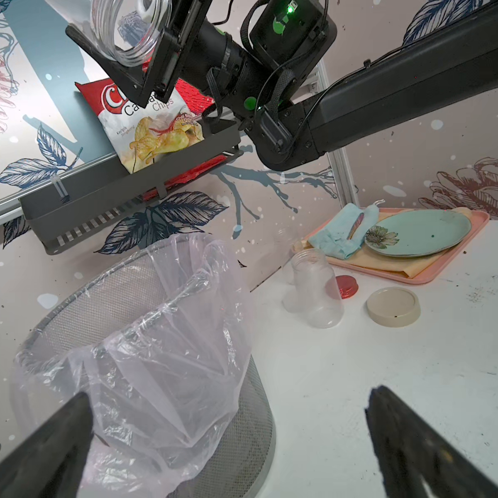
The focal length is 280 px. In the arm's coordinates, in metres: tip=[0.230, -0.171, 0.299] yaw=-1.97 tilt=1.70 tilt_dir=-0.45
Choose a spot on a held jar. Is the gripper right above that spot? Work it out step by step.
Held jar: pixel (126, 31)
Going straight down, the gripper lands: below the picture
Offset right in the picture: about -0.021 m
Offset up in the picture: about 0.234 m
Picture right, in the arm's axes = (cos(yaw), sin(yaw)) = (cos(-1.97), sin(-1.97)) = (-0.389, -0.921)
Picture up, in the arm's axes = (-sin(yaw), cos(yaw)) = (0.921, -0.389)
Move = offset right * picture right + offset up * picture up = -0.021 * (-0.389, -0.921) + 0.234 * (0.921, -0.389) = (0.224, -0.072) m
Goal = tip + move = (0.230, -0.171) + (0.224, -0.072) = (0.454, -0.243) m
Distance to move = sqrt(0.224^2 + (-0.072)^2) = 0.235 m
Lined up (within 0.02 m)? 0.235 >= 0.02, so no
